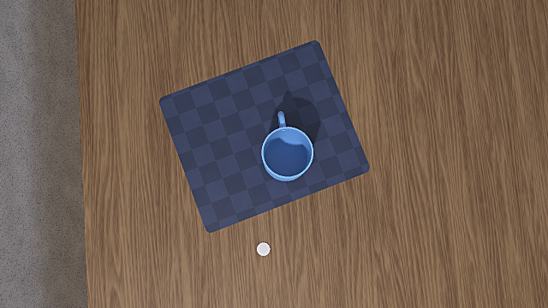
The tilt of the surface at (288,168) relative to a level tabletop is 0 degrees.
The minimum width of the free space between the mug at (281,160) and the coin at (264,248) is 12.3 centimeters.
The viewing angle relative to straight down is 6 degrees.
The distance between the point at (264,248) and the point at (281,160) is 17.2 centimeters.
